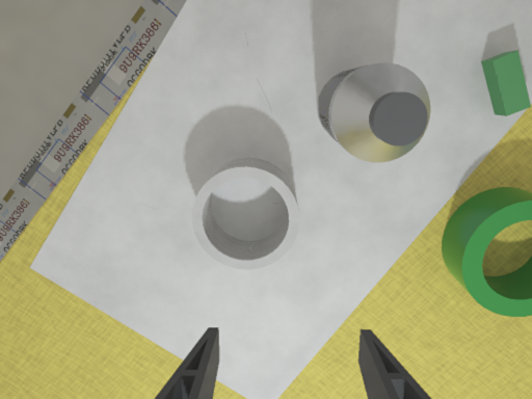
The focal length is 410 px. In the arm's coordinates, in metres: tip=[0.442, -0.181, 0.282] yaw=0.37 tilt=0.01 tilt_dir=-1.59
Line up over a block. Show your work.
Block: pixel (506, 83)
Spot straight below the gripper: (282, 192)
Gap right in the picture ≈ 0.188 m
Gap up in the picture ≈ 0.090 m
Picture right, in the arm's axes = (cos(yaw), sin(yaw)) = (cos(0.37), sin(0.37)) = (0.932, 0.362)
Picture up, in the arm's axes = (-sin(yaw), cos(yaw)) = (-0.362, 0.932)
Move = gap right · picture right + gap up · picture up = 0.188 · (0.932, 0.362) + 0.090 · (-0.362, 0.932) = (0.143, 0.152) m
New position = tip + move = (0.442, -0.181) + (0.143, 0.152) = (0.585, -0.029) m
Distance to move = √(0.143² + 0.152²) = 0.209 m
Lined up already (within 0.02 m)? 0.209 ≥ 0.02, so no
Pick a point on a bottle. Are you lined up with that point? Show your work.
Bottle: pixel (382, 115)
Spot straight below the gripper: (282, 192)
Gap right in the picture ≈ 0.054 m
Gap up in the picture ≈ 0.071 m
Picture right, in the arm's axes = (cos(yaw), sin(yaw)) = (cos(0.37), sin(0.37)) = (0.932, 0.362)
Picture up, in the arm's axes = (-sin(yaw), cos(yaw)) = (-0.362, 0.932)
Move = gap right · picture right + gap up · picture up = 0.054 · (0.932, 0.362) + 0.071 · (-0.362, 0.932) = (0.025, 0.086) m
New position = tip + move = (0.442, -0.181) + (0.025, 0.086) = (0.467, -0.095) m
Distance to move = √(0.025² + 0.086²) = 0.090 m
Lined up (within 0.02 m)? 0.090 ≥ 0.02, so no
